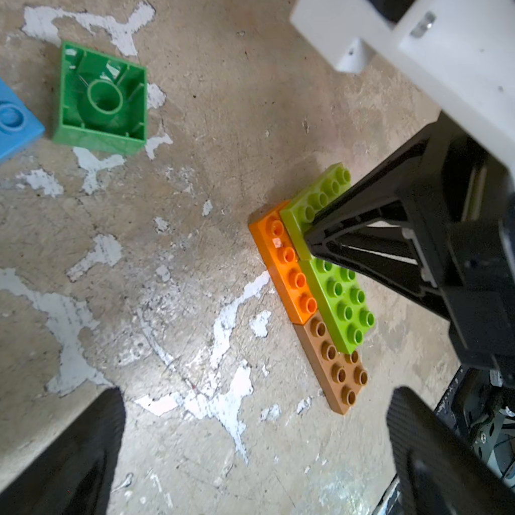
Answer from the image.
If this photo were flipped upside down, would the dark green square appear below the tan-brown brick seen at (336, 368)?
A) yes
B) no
A
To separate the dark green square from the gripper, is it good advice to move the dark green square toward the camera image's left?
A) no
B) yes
B
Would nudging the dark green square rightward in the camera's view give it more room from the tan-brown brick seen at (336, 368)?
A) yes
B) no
B
